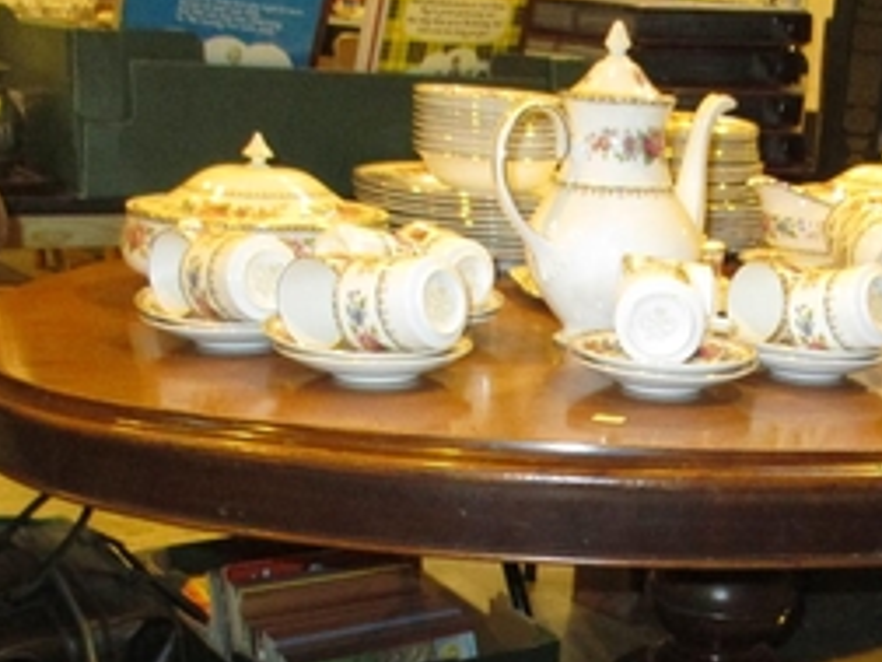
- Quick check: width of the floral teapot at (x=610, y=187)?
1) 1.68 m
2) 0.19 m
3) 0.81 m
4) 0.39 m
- 2
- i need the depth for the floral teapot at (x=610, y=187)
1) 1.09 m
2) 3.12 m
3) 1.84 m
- 3
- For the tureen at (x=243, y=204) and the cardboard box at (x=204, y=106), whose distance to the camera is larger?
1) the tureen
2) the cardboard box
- 2
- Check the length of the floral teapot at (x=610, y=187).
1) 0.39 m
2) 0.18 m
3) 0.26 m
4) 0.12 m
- 3
